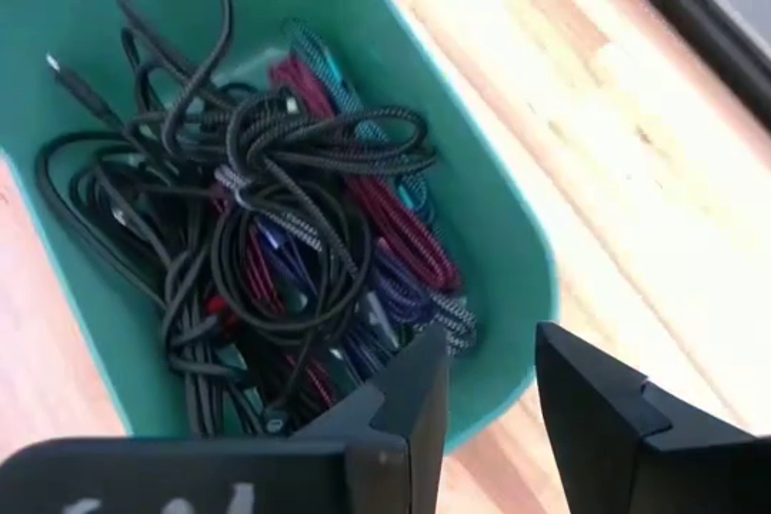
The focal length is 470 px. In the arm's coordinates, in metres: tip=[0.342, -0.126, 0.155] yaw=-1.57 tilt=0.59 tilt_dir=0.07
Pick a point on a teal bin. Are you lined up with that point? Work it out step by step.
Teal bin: at (64, 27)
Where the gripper would land: (487, 353)
Offset right in the picture ≈ -0.211 m
Offset up in the picture ≈ 0.159 m
Picture right, in the arm's axes = (cos(yaw), sin(yaw)) = (cos(-1.57), sin(-1.57)) = (0.001, -1.000)
Picture up, in the arm's axes = (-sin(yaw), cos(yaw)) = (1.000, 0.001)
Move = offset right × picture right + offset up × picture up = -0.211 × (0.001, -1.000) + 0.159 × (1.000, 0.001) = (0.159, 0.211) m
Goal = tip + move = (0.342, -0.126) + (0.159, 0.211) = (0.501, 0.085) m
Length of the move = √(0.159² + 0.211²) = 0.264 m
Lined up (within 0.02 m)? 0.264 ≥ 0.02, so no
